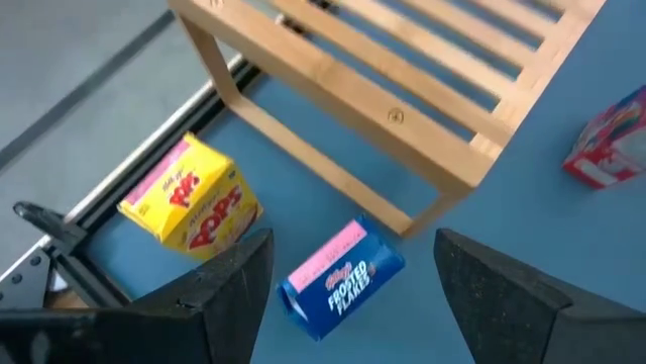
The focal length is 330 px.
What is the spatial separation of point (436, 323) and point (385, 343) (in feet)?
0.16

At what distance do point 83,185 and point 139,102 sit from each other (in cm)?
39.2

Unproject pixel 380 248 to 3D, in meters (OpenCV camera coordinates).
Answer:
(0.032, 0.037, 0.195)

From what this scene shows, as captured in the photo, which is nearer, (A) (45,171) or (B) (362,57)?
(B) (362,57)

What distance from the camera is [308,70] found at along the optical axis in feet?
0.60

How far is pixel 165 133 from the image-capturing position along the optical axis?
1.144 feet

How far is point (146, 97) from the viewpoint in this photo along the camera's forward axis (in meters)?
1.35

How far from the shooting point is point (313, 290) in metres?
0.19

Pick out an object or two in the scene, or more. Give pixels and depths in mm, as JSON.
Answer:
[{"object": "blue box", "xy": [338, 278], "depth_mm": 190}, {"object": "yellow box", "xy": [192, 202], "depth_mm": 212}]

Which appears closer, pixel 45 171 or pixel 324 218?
pixel 324 218

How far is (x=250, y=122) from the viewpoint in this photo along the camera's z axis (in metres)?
0.36

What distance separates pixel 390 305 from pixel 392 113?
19.6cm

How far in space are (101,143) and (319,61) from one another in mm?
1422

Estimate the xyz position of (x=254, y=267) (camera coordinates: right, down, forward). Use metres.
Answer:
(-0.019, 0.021, 0.085)

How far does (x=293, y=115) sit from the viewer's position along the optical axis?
369 millimetres

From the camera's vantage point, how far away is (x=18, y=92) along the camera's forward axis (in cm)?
137.9

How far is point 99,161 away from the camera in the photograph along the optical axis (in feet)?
4.14

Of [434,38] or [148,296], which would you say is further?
[434,38]
